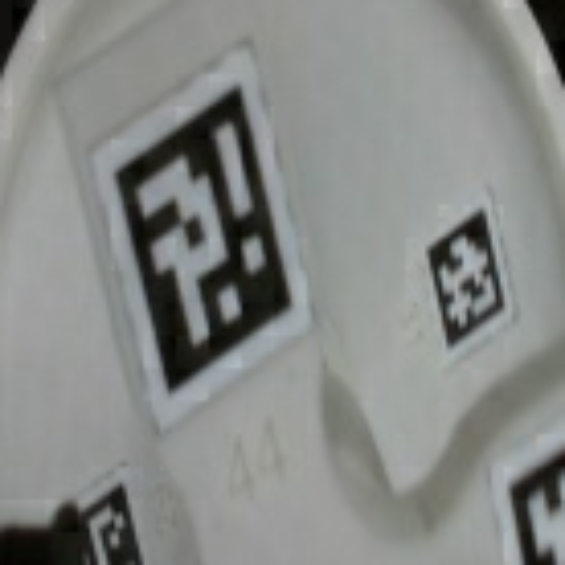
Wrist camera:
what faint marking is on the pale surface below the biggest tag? the number 44
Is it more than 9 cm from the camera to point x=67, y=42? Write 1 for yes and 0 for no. 1
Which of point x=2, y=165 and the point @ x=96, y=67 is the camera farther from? point x=2, y=165
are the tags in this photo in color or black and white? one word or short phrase black and white
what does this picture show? a blurry close-up of a pale, off-white surface with several black and white square tags stuck on it and a raised, curved edge.
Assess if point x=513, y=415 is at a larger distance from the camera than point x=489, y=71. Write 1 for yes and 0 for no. 0
